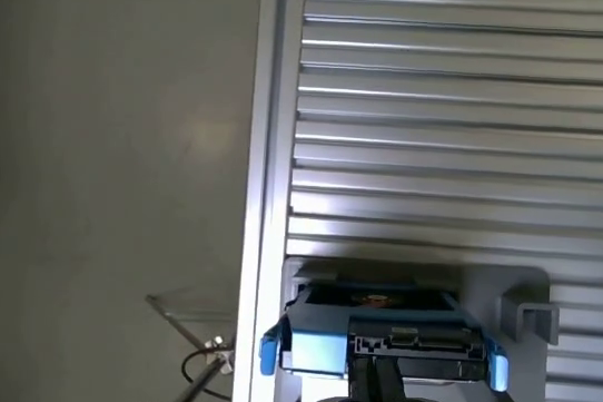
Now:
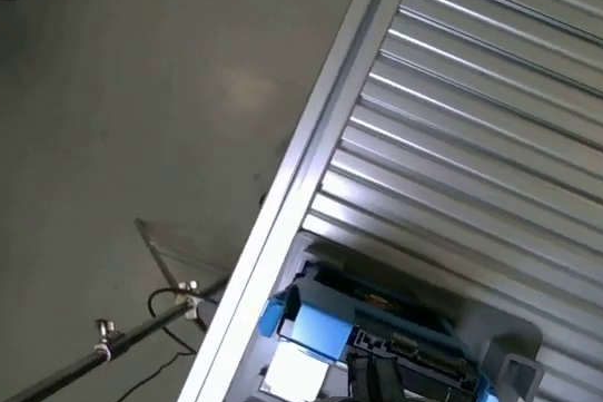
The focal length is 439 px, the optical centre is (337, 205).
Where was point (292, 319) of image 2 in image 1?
[288, 349]
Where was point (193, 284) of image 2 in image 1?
[218, 340]
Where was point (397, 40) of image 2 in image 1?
[314, 48]
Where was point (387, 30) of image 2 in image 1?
[301, 42]
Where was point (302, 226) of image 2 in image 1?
[286, 253]
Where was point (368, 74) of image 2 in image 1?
[298, 88]
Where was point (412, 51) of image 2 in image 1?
[332, 53]
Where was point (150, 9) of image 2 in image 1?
[92, 94]
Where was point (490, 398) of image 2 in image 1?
[499, 360]
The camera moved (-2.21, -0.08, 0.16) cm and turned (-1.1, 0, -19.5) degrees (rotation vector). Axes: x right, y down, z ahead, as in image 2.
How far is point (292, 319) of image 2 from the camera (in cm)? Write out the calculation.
Match in image 1: (288, 349)
Lens distortion: small
With the camera's turn undone = (288, 349) rotated by (1.1, 0, 19.5) degrees = (245, 315)
Disparity in x = 245 - 292 = -47 px
Pixels from centre = 245 - 337 = -92 px
Depth = (focal length · move right - pixels from centre · move ahead) / disparity = (439 · (-2.21) - (-92) · 0.16) / (-47) = (-970.19 - (-14.72)) / (-47) = -955.47 / (-47) = 20.3 cm
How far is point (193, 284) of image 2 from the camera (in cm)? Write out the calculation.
Match in image 1: (218, 340)
Lens distortion: small
With the camera's turn undone = (218, 340) rotated by (1.1, 0, 19.5) degrees = (182, 284)
Disparity in x = 182 - 193 = -11 px
Pixels from centre = 182 - 337 = -155 px
Depth = (focal length · move right - pixels from centre · move ahead) / disparity = (439 · (-2.21) - (-155) · 0.16) / (-11) = (-970.19 - (-24.8)) / (-11) = -945.39 / (-11) = 85.9 cm
